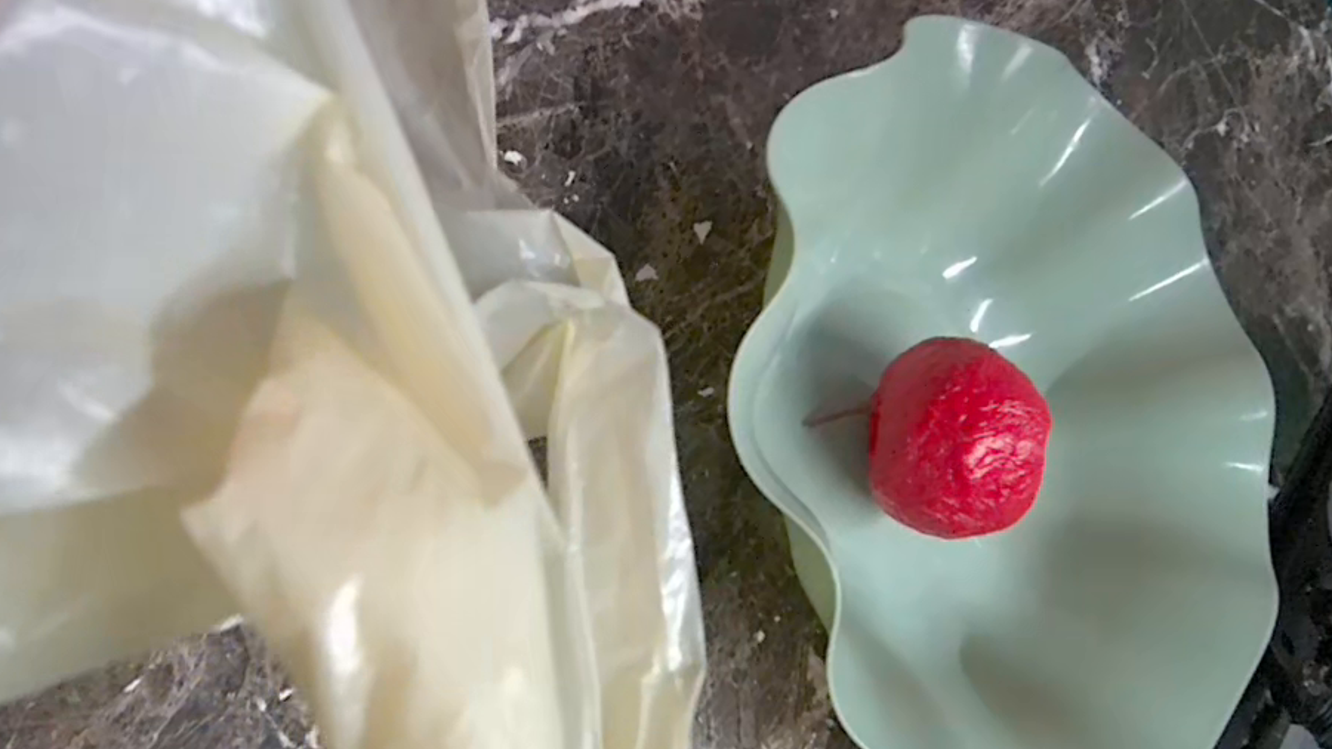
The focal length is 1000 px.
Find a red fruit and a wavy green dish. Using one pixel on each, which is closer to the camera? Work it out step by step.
Red fruit: at (955, 403), depth ≈ 28.9 cm
Wavy green dish: at (1044, 656), depth ≈ 32.7 cm
Compare the depths: 28.9 < 32.7
Answer: red fruit
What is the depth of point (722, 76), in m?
0.343
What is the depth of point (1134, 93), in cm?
45.9
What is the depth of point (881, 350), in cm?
34.6
